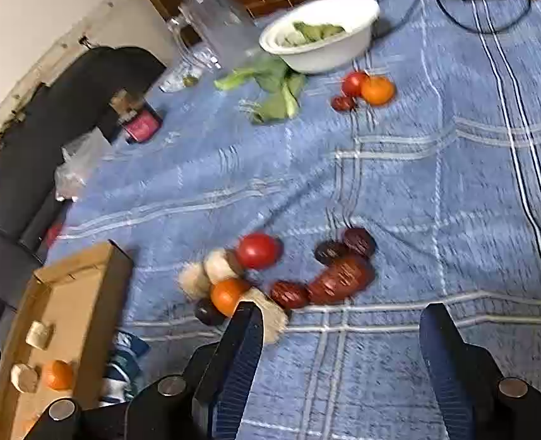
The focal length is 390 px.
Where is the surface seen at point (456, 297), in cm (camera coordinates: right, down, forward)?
(10.8, 4.7, 20.8)

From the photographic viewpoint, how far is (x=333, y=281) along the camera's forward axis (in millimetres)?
248

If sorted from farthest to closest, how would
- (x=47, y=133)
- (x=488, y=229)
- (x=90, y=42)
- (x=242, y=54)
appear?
(x=90, y=42) → (x=47, y=133) → (x=242, y=54) → (x=488, y=229)

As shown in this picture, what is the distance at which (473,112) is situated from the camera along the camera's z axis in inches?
10.68

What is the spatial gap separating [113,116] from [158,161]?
3.112 ft

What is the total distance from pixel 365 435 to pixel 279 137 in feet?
0.984

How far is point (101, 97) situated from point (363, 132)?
1.263 meters

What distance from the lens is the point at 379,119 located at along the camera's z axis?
0.349 meters

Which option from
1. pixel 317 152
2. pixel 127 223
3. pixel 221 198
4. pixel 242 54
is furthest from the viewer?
pixel 242 54

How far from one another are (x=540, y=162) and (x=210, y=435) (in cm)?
27.5

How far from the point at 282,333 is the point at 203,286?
90mm

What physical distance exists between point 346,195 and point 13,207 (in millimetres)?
1239

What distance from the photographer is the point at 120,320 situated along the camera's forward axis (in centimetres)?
37.7

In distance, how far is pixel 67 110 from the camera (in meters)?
1.243

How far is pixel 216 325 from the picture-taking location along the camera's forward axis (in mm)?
300

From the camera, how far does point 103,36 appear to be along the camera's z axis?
1.465 m

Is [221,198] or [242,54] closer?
[221,198]

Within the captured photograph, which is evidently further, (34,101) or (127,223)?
(34,101)

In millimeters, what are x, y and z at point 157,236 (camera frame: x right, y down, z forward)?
(-128, 18, 427)

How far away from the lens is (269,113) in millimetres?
441

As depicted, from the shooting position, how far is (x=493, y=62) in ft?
0.995

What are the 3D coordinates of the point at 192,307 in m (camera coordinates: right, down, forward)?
(-0.070, 0.076, 0.332)
